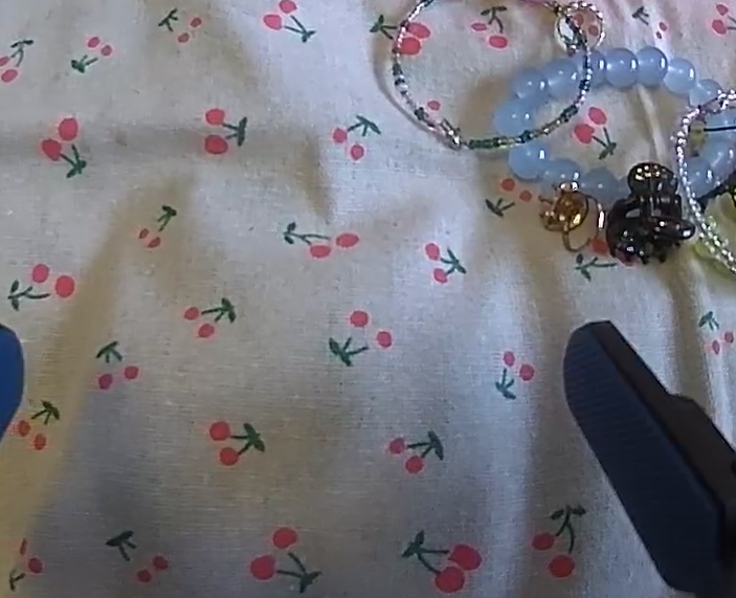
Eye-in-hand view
**Is the point at (607, 60) or the point at (245, 361) the nearer one?
A) the point at (245, 361)
B) the point at (607, 60)**
A

**Find the real distance, not the image one, between the point at (607, 60) and the point at (707, 129).
A) 3.9 cm
B) 2.5 cm**
A

**Camera distance of the point at (521, 393)?
A) 7.0 cm
B) 15.3 cm**
B

**How far does the camera sit from the point at (594, 299)?
A) 10.2 cm
B) 16.1 cm**
B

**Camera distance of the point at (121, 17)?
A) 17.4 cm
B) 30.5 cm**
A

**In this picture, how far from the camera is the point at (707, 129)?
A) 17.6 cm
B) 29.4 cm**
A

**depth of the point at (267, 512)
A) 67.5 cm
B) 30.7 cm
C) 14.0 cm
D) 148.1 cm**
C

